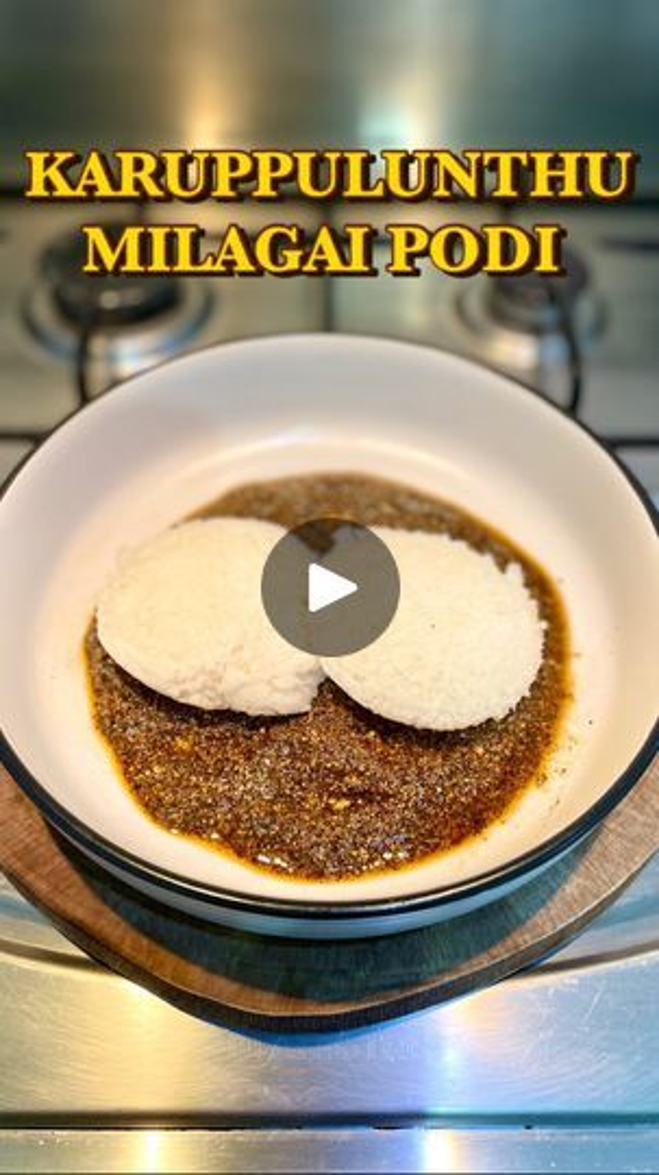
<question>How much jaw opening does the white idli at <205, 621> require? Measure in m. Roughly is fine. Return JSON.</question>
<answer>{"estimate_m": 0.07}</answer>
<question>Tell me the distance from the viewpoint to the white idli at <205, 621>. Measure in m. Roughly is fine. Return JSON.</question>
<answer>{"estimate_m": 0.59}</answer>
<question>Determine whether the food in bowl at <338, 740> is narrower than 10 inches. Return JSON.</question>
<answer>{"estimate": true}</answer>
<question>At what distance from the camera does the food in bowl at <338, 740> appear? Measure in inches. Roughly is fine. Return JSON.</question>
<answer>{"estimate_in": 23}</answer>
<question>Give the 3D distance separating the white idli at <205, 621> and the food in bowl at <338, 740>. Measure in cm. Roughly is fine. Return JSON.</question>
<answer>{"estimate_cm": 6}</answer>
